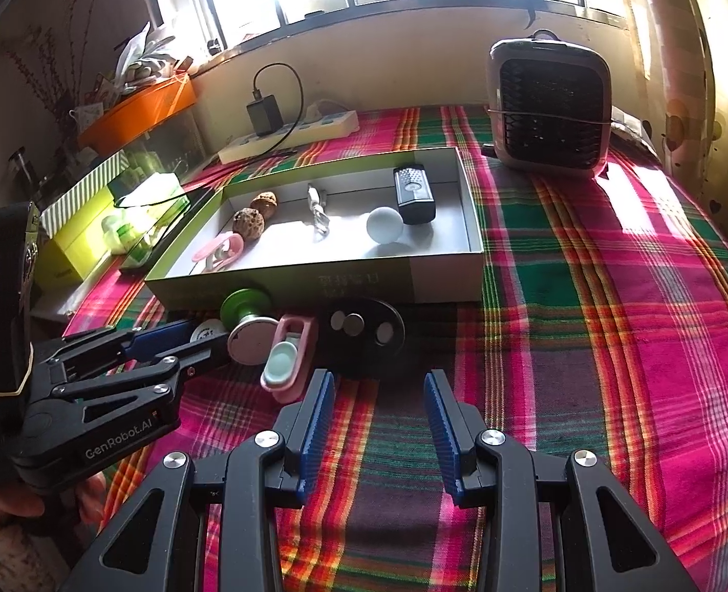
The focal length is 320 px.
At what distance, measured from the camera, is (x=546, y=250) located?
0.188 m

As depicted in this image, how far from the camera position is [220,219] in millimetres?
303

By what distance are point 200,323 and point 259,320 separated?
6.4cm

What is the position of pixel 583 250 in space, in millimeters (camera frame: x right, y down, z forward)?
(153, -32, 180)

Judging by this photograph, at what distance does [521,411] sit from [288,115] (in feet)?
2.104

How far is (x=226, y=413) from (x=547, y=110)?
331 millimetres

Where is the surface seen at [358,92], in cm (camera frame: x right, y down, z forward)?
(-1.3, -38.3, 50.5)

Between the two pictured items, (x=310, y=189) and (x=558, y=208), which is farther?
(x=310, y=189)

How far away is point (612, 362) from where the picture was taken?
0.124 metres

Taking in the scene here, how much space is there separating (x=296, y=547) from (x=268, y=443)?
0.074 metres

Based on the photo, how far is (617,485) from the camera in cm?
4.7

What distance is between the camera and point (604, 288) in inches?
6.11

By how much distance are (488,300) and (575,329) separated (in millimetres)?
54

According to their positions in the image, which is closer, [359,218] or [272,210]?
[359,218]

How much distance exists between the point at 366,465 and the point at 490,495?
0.074 metres

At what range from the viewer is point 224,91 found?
52.3 cm

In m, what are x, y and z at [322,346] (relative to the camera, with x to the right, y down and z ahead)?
(-0.022, 0.027, 0.164)

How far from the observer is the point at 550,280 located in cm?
17.0

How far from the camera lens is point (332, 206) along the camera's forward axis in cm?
28.0

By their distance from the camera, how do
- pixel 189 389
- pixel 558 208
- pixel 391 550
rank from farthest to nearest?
pixel 558 208 → pixel 189 389 → pixel 391 550

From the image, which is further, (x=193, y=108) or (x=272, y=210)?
(x=193, y=108)

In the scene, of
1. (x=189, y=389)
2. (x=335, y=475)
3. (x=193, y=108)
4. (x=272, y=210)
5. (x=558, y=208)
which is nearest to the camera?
(x=335, y=475)

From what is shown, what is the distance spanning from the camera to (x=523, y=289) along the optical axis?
170mm
